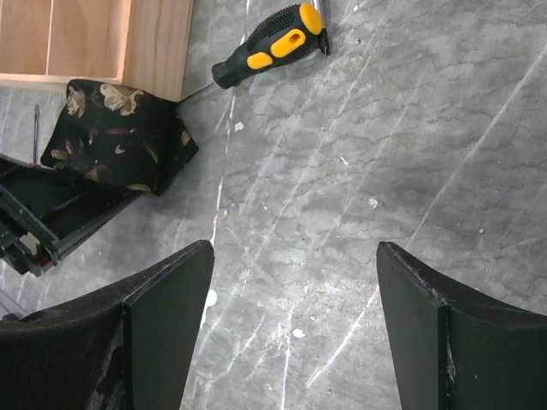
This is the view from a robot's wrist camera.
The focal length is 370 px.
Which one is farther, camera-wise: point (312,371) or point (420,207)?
point (312,371)
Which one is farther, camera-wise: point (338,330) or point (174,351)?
point (338,330)
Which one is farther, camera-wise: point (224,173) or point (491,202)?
point (224,173)
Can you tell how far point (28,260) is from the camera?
24.9 centimeters
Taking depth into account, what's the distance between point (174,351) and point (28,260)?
18.6 centimeters
